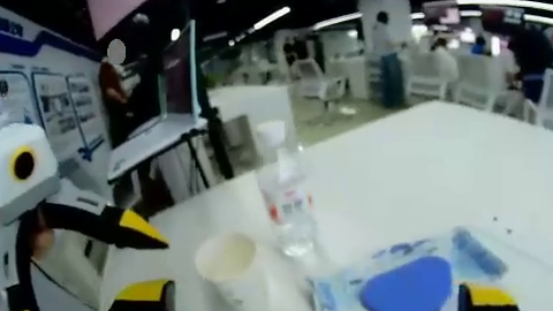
Query: Scanning this photo from top to bottom, which do you reach first, the bottle at (282, 180) or the paper cup?
Result: The bottle.
Query: With y growing downward, would a filter keeping objects whose y is smaller than the y of the bottle at (282, 180) keep the paper cup?
Result: No.
